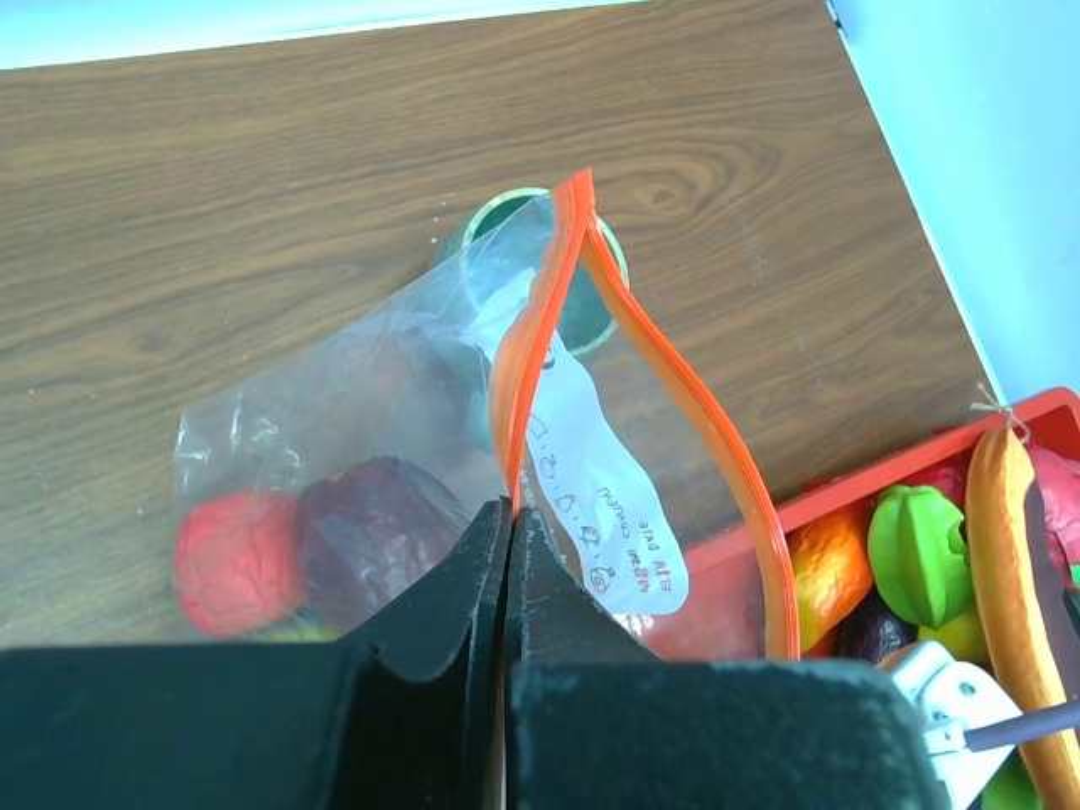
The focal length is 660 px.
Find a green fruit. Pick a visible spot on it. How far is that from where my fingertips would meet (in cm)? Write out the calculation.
Where the fingertips would meet: pixel (514, 519), depth ≈ 14.8 cm
Green fruit: pixel (917, 547), depth ≈ 38.3 cm
Forward = object depth - fingertip depth = 38.3 - 14.8 = 23.5 cm
Right of the fingertips ≈ 22.3 cm
Down from the fingertips ≈ 5.6 cm
Distance = √(forward² + right² + down²) = √(23.5² + 22.3² + 5.6²) = 32.9 cm
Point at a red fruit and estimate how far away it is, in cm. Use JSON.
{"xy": [238, 566], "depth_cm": 28.1}
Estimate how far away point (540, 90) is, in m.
0.456
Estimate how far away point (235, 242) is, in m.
0.363
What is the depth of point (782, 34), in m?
0.561
